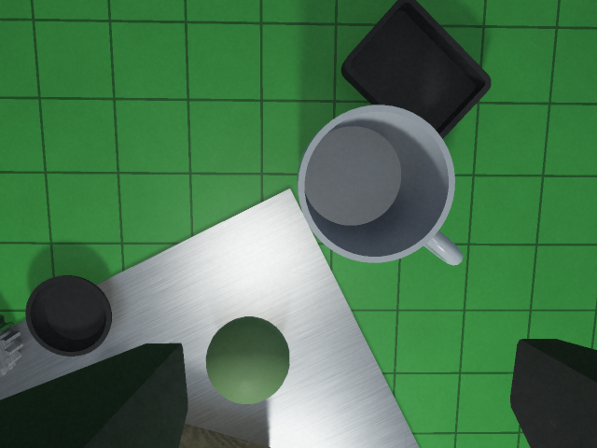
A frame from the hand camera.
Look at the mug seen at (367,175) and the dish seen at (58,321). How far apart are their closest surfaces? 6 inches
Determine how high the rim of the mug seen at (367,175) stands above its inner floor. 3 inches
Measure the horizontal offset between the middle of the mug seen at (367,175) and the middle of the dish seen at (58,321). 9 inches
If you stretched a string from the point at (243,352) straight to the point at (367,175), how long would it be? 6 inches
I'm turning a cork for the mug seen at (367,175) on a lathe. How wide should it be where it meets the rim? 3 inches
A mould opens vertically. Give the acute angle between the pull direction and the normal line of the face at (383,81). 0 deg
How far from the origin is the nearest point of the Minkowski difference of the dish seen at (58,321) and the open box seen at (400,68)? 9 inches
